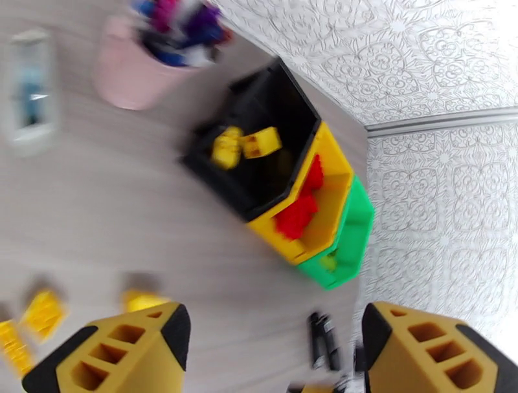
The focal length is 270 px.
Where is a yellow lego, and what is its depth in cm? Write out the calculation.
Location: (261, 143)
Edge pixels: (243, 149), (279, 137)
Apparent span = sqrt((279 - 243)**2 + (149 - 137)**2) = 38 px
Physical span ~ 5.4 cm
Depth = focal length * physical span / apparent span = 270 * 5.4 / 38 = 38.4 cm
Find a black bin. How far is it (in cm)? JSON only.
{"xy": [267, 99], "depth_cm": 38.5}
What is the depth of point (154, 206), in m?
0.28
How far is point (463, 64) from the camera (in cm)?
38.3
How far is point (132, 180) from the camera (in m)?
0.27
